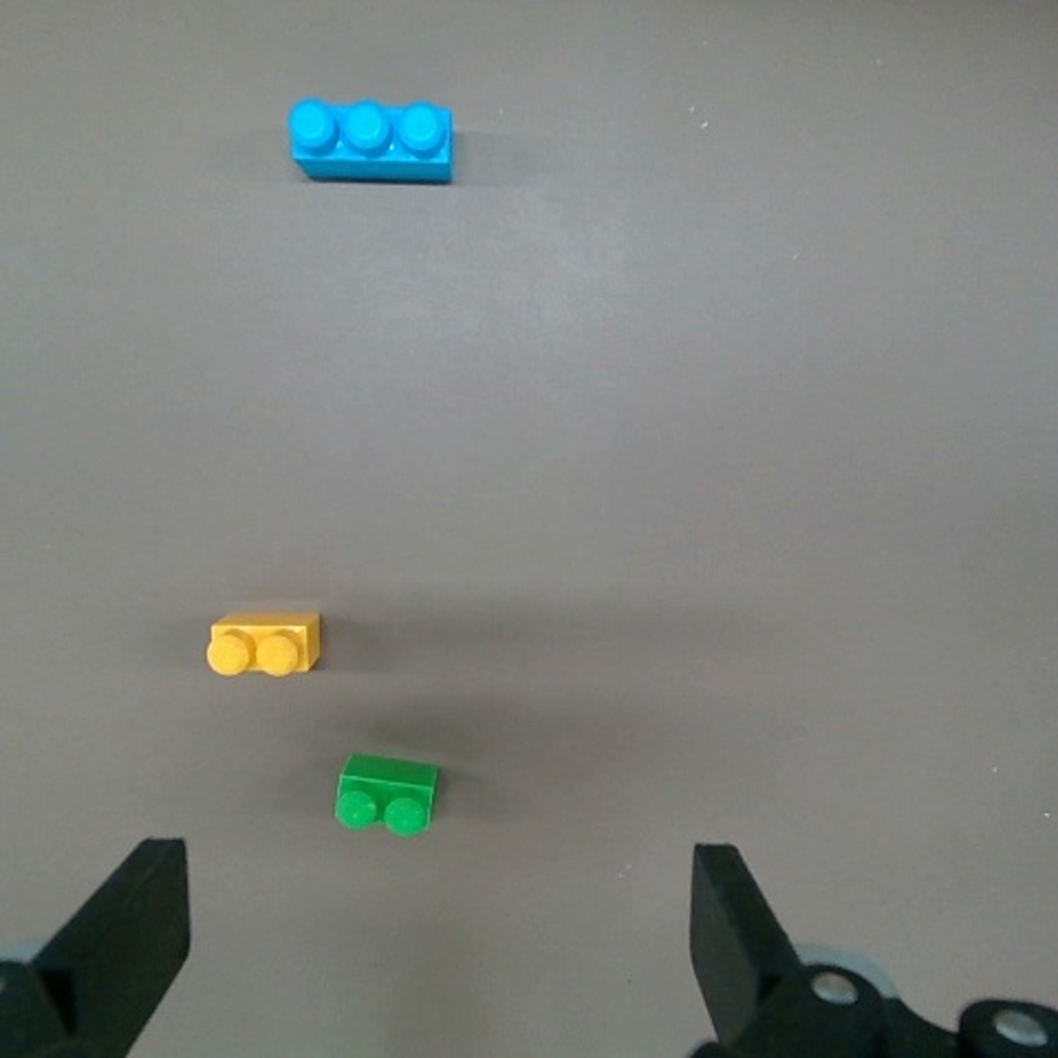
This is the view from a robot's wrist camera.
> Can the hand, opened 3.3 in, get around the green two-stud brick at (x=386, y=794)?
yes
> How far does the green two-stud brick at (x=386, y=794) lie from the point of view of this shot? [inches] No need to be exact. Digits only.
22
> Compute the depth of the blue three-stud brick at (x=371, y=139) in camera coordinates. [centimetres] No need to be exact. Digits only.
49
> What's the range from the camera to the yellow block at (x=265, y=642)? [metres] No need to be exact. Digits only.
0.53
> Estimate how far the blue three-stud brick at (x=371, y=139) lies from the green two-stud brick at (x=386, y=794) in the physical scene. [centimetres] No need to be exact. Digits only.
40
